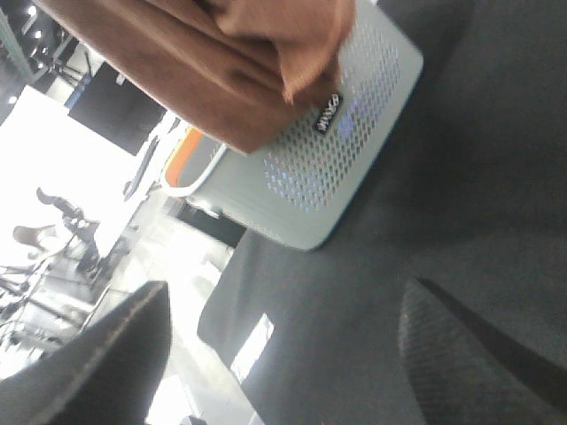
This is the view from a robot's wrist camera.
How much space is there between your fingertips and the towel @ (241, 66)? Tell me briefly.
Something like 311 mm.
